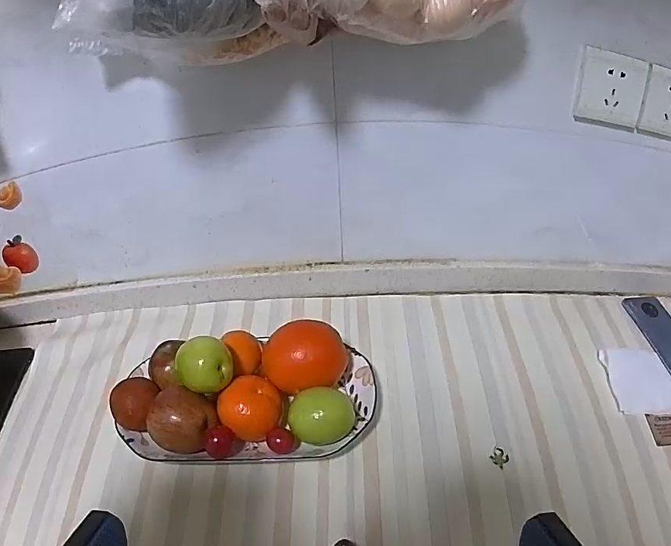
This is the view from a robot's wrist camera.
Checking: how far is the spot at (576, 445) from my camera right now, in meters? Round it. 0.43 m
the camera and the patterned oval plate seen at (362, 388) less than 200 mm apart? No
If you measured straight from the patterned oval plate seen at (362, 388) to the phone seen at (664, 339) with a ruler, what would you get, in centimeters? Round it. 43 cm
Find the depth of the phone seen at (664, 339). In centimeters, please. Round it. 54 cm
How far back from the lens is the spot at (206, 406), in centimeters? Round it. 43 cm
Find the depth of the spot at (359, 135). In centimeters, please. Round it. 51 cm
